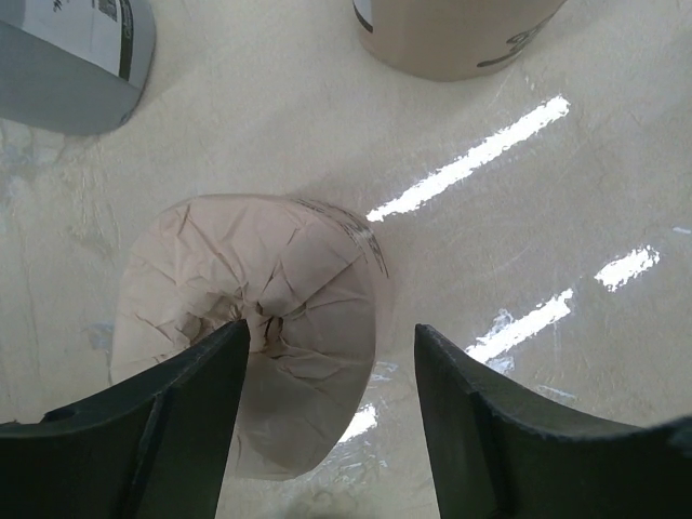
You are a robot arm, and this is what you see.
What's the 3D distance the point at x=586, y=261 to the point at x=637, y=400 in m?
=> 0.087
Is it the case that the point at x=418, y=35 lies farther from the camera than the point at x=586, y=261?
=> no
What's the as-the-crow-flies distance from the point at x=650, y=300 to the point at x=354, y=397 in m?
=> 0.195
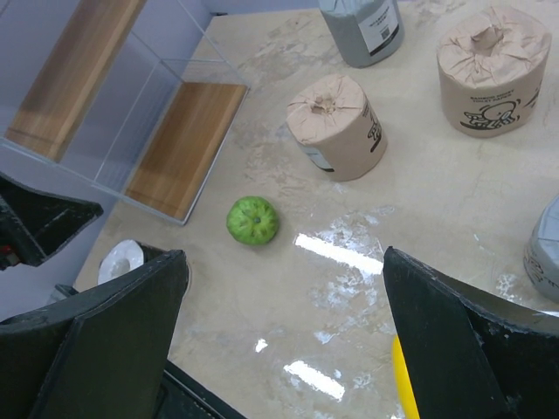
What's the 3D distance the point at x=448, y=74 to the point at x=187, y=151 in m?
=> 0.480
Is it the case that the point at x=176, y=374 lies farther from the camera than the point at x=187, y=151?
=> no
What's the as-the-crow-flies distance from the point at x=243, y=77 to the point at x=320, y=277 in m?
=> 0.449
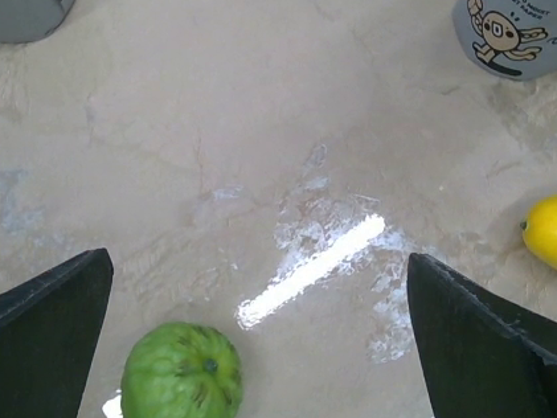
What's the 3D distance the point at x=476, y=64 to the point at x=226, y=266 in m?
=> 0.274
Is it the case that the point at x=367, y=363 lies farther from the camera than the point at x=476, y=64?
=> no
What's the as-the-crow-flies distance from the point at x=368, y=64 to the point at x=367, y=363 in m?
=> 0.244
